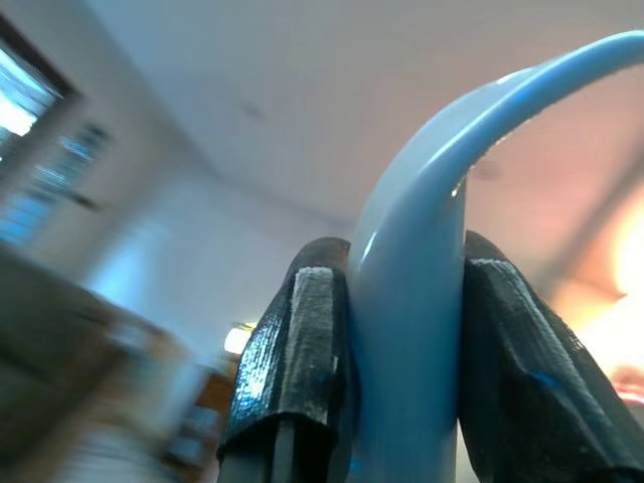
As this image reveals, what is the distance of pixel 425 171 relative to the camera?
6.3 centimetres

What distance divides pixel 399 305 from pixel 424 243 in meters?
0.011

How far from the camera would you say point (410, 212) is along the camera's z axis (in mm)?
64

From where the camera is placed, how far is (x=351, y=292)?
69mm

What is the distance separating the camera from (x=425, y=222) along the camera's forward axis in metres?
0.064

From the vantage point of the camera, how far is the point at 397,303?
0.067 meters

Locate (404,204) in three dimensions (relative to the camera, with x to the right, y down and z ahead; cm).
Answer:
(1.3, -0.5, 6.4)

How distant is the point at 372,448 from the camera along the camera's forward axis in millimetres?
76

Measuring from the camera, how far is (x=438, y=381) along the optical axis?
70mm

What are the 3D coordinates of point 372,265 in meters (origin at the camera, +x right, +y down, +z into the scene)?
(0.008, 0.005, 0.066)

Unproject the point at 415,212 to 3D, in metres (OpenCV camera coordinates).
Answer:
(0.014, -0.003, 0.064)

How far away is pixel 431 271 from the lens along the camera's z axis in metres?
0.065

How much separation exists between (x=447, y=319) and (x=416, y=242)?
15 mm

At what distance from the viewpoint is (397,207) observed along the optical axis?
6.5 centimetres
